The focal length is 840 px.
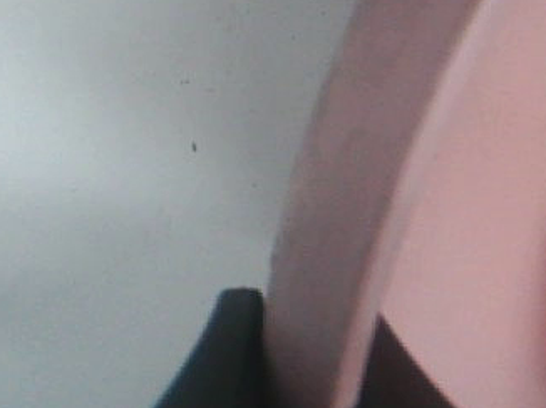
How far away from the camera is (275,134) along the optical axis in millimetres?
241

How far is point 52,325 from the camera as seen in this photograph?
0.699 ft

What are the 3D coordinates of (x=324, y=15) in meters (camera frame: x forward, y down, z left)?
(0.240, -0.055, -0.015)

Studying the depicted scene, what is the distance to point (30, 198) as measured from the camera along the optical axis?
0.651 ft

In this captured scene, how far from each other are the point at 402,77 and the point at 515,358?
0.292ft

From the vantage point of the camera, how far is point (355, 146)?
0.285 feet

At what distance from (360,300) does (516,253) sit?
0.07m

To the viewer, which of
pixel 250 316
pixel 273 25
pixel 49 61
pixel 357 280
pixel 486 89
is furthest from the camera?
pixel 273 25

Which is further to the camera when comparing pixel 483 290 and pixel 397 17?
pixel 483 290

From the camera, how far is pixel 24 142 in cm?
19.3

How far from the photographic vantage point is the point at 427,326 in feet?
0.46

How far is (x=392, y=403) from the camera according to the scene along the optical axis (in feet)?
0.29

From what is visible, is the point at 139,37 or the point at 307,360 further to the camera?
the point at 139,37

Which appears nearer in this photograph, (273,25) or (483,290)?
(483,290)

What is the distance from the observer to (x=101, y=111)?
203 millimetres

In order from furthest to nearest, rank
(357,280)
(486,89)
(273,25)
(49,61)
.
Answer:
(273,25), (49,61), (486,89), (357,280)

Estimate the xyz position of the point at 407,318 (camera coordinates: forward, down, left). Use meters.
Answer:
(0.136, 0.018, -0.022)

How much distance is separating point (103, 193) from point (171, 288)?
38 mm

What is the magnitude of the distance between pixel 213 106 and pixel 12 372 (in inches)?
3.28

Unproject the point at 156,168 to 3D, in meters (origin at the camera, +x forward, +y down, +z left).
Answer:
(0.218, -0.009, 0.030)

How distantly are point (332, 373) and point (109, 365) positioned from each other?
15.2 centimetres

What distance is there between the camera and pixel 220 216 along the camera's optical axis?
237 millimetres

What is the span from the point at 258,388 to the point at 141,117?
0.13m
